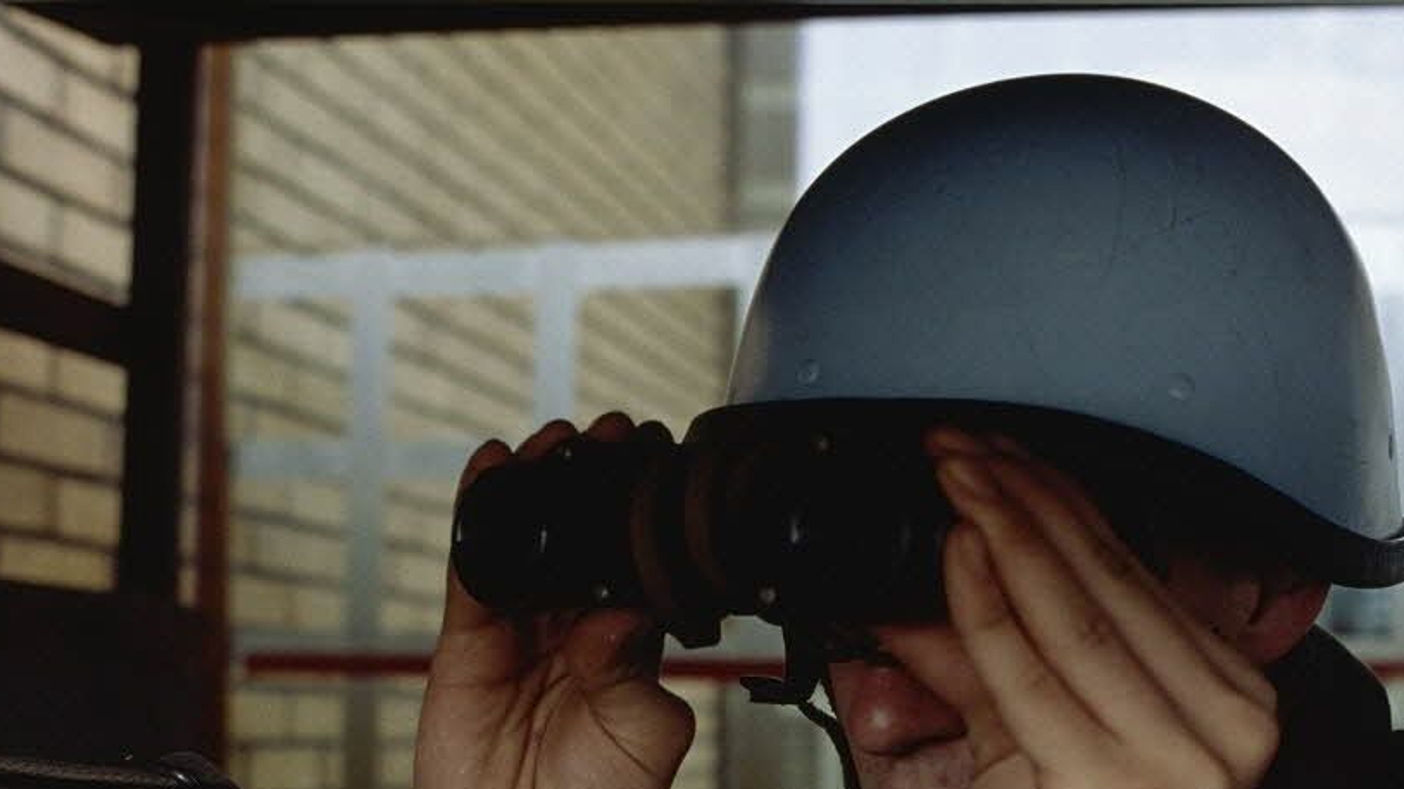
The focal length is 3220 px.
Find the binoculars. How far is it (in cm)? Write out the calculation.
Pixel: (771, 513)
Edges: (452, 553), (1201, 461)
Apparent size = sqrt((1201 - 452)^2 + (553 - 461)^2) = 755 px
Physical size: about 26.3 cm
Depth = focal length * physical size / apparent size = 3220 * 26.3 / 755 = 112.2 cm
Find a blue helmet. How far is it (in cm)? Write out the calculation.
Pixel: (1099, 301)
Edges: (809, 195), (1385, 401)
Apparent size = sqrt((1385 - 809)^2 + (401 - 195)^2) = 612 px
Physical size: about 24.7 cm
Depth = focal length * physical size / apparent size = 3220 * 24.7 / 612 = 130.0 cm
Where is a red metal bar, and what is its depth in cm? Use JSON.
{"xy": [758, 662], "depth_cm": 289.1}
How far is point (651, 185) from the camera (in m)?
4.267
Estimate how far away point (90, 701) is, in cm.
175.8
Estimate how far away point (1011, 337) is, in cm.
126.2
